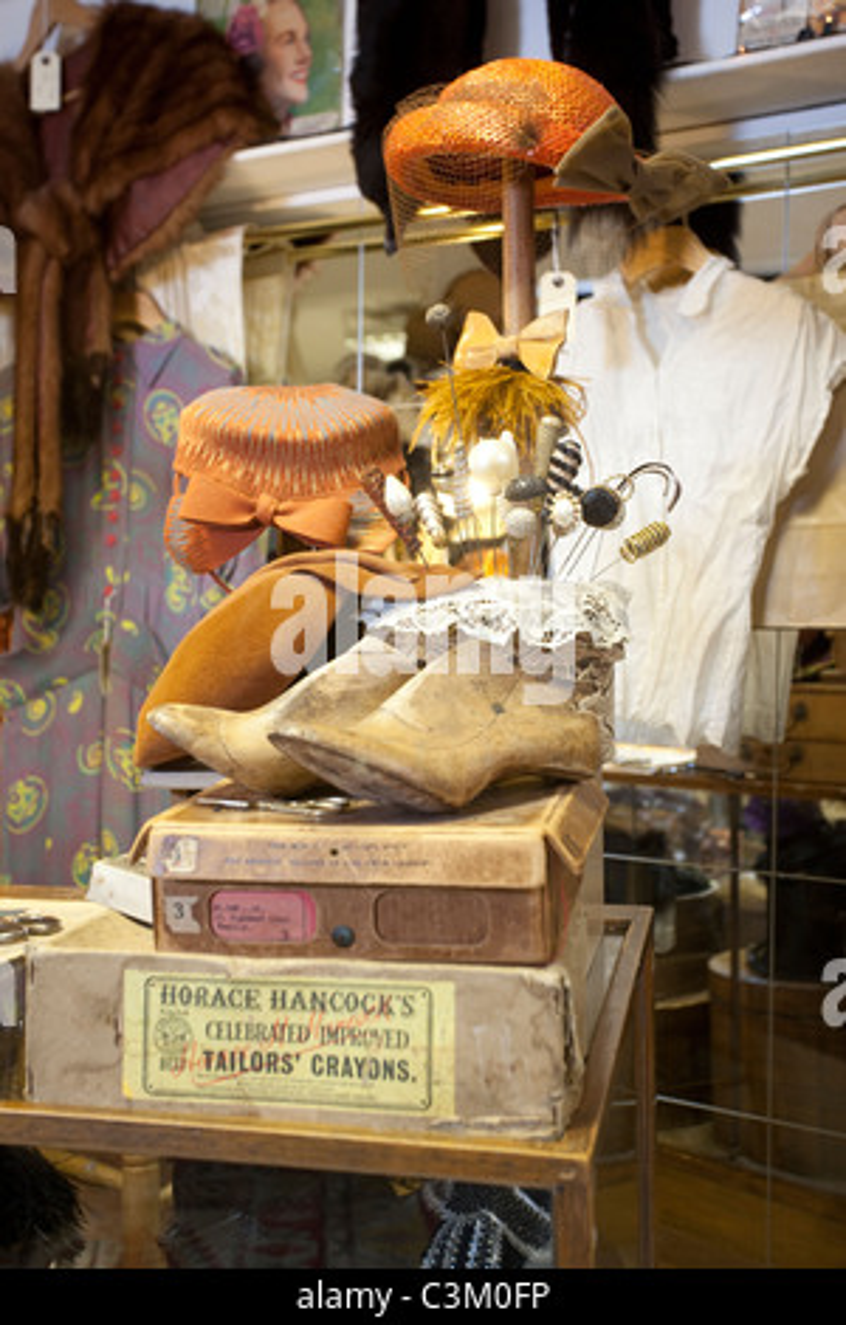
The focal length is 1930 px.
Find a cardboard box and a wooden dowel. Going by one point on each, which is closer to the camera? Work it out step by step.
Cardboard box: at (308, 1036), depth ≈ 125.1 cm
Wooden dowel: at (517, 246), depth ≈ 170.1 cm
Compare the depths: 125.1 < 170.1
Answer: cardboard box
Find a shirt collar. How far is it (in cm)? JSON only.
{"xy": [689, 291], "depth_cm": 223.2}
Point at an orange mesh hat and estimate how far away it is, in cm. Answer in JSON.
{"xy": [492, 136], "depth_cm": 172.9}
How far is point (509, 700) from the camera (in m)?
1.363
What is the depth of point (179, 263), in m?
2.643
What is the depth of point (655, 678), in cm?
224.4
